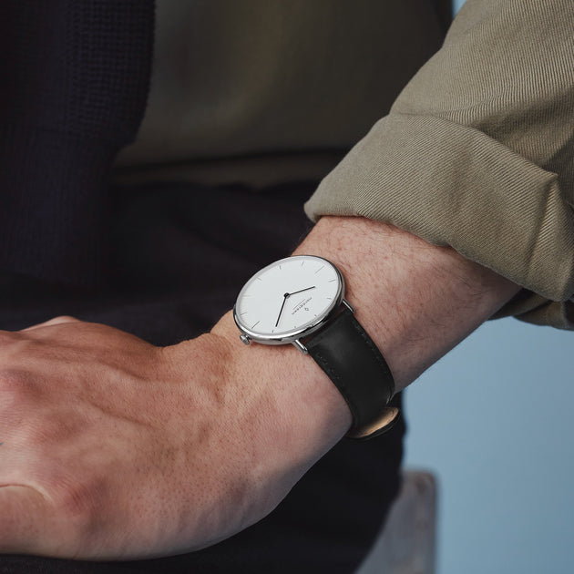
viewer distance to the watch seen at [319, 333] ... 13 inches.
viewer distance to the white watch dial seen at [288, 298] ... 13 inches.
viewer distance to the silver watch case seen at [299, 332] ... 12 inches.
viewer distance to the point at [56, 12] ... 15 inches.
